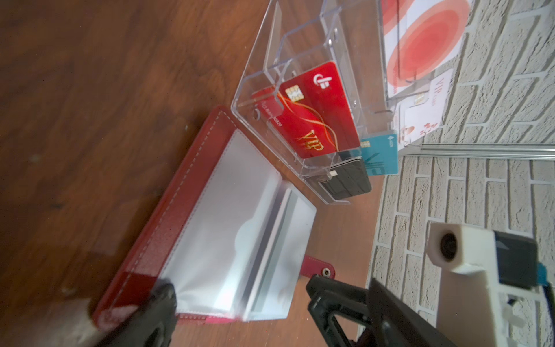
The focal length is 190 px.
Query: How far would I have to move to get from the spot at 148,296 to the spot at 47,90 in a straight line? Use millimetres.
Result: 79 mm
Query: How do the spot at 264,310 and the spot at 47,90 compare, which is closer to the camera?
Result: the spot at 47,90
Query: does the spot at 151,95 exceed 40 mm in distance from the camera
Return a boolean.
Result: true
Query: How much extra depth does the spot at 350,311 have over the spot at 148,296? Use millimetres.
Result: 45 mm
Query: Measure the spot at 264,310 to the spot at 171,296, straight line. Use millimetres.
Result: 77 mm
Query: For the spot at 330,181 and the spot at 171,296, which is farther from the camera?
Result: the spot at 330,181
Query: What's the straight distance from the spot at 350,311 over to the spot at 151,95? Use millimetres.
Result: 162 mm
